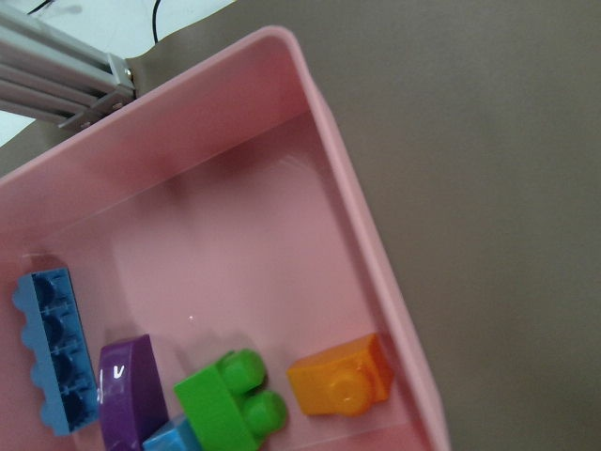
measured depth of pixel column 482, row 123 ... 10.7 in.
pixel column 354, row 322 depth from viewpoint ... 11.7 in.
pixel column 298, row 198 observed depth ... 12.1 in.
pixel column 393, row 321 camera range ... 7.5 in.
measured depth of pixel column 533, row 390 ... 10.4 in.
farther of pixel column 358, row 237 and pixel column 511, row 123 ... Pixel column 511, row 123.
est. distance pixel column 354, row 322 to pixel column 393, row 321 ... 4.4 in.
